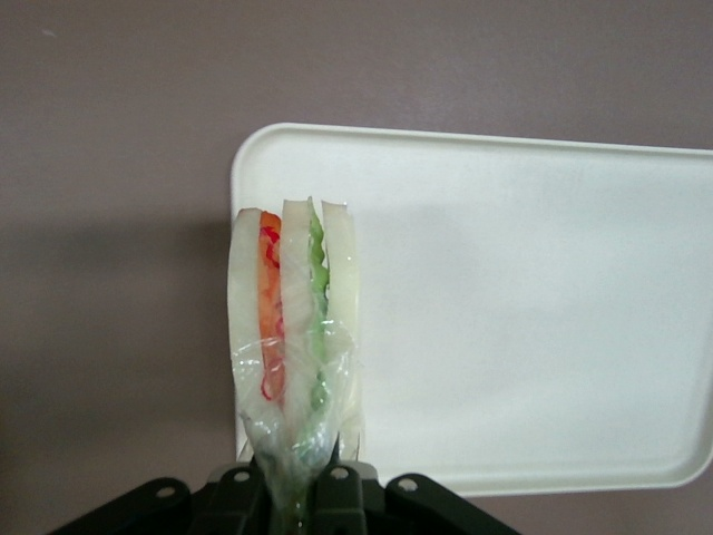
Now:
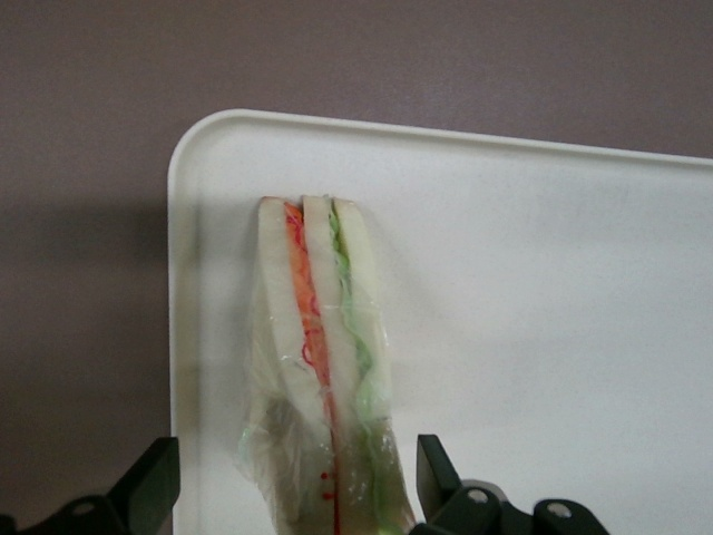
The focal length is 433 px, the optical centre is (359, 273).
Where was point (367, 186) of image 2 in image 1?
[379, 178]
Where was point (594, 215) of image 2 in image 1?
[558, 193]
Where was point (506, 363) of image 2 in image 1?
[494, 314]
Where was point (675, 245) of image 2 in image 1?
[624, 215]
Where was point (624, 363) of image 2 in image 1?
[589, 311]
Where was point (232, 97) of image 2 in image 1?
[275, 114]
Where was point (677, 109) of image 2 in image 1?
[618, 108]
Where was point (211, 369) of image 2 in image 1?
hidden
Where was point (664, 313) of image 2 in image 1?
[618, 270]
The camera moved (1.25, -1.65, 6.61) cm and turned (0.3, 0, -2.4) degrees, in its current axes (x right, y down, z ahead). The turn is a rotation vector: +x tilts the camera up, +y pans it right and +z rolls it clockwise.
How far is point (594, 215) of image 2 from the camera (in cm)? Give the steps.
Same point in image 1: (558, 193)
Lens distortion: small
Without the rotation = (558, 193) rotated by (-0.3, 0, 2.4) degrees = (561, 204)
Shift in x = 561 − 594 = -33 px
Pixels from centre = 561 − 359 = 202 px
Depth = (focal length × move right − pixels from centre × move ahead) / shift = (433 × 1.25 − 202 × 6.61) / (-33) = (541.25 − 1335.22) / (-33) = -793.97 / (-33) = 24.1 cm
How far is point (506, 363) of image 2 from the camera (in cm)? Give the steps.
Same point in image 1: (494, 314)
Lens distortion: small
Without the rotation = (494, 314) rotated by (-0.3, 0, 2.4) degrees = (492, 322)
Shift in y = 322 − 363 = -41 px
Pixels from centre = 322 − 273 = 49 px
Depth = (focal length × move down − pixels from centre × move ahead) / shift = (433 × (-1.65) − 49 × 6.61) / (-41) = (-714.45 − 323.89) / (-41) = -1038.34 / (-41) = 25.3 cm
